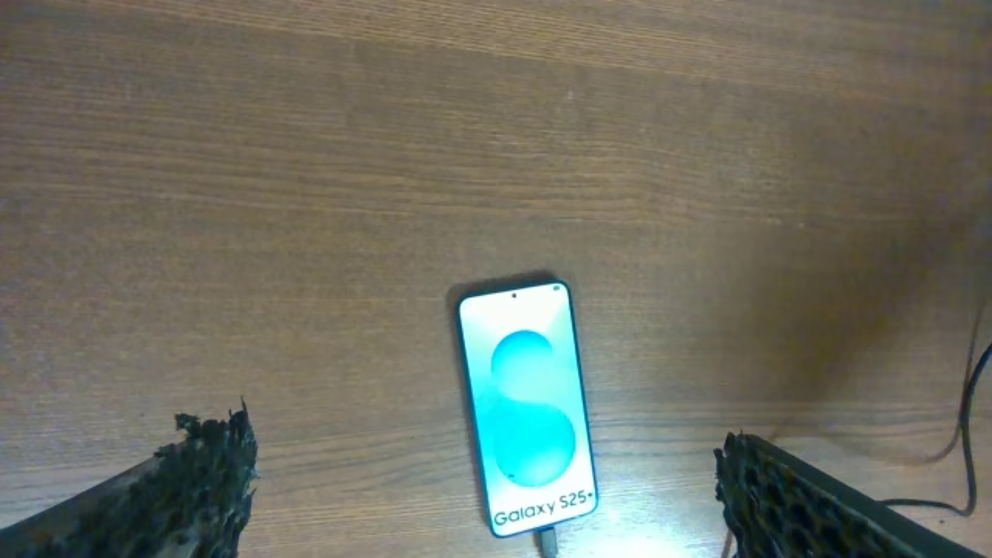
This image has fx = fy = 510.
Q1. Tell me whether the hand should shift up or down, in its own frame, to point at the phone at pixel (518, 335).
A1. down

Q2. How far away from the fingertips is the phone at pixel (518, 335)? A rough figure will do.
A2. 9 in

